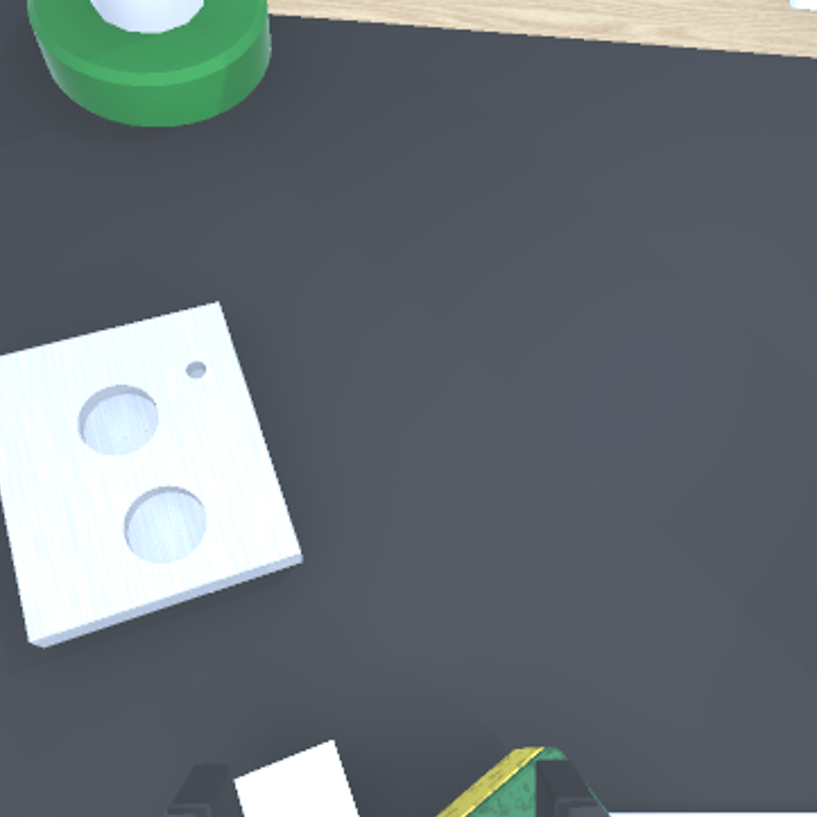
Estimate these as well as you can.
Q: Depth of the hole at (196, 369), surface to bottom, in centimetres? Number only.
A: 0.6
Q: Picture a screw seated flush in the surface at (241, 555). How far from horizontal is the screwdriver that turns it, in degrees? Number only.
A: 89
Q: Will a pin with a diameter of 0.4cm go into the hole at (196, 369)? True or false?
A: true
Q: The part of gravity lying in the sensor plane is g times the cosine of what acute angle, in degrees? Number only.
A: 63
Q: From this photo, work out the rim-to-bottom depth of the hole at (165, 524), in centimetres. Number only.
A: 0.6
